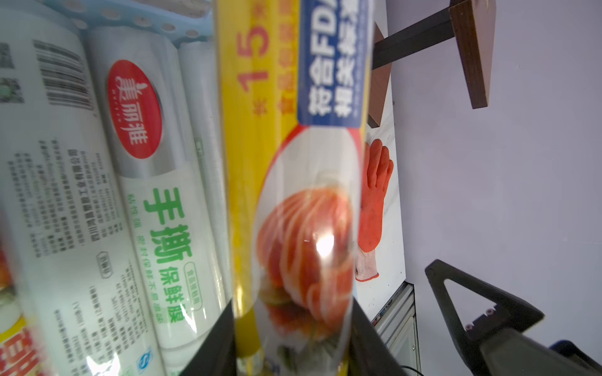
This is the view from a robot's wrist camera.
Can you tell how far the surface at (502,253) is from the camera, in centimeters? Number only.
38.9
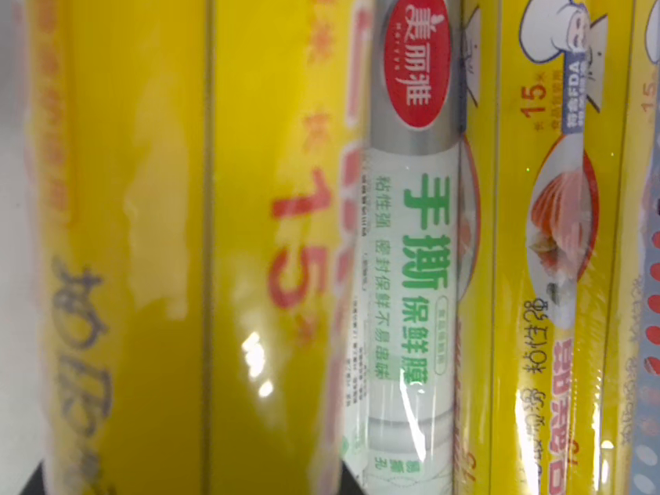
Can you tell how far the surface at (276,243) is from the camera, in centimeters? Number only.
6.1
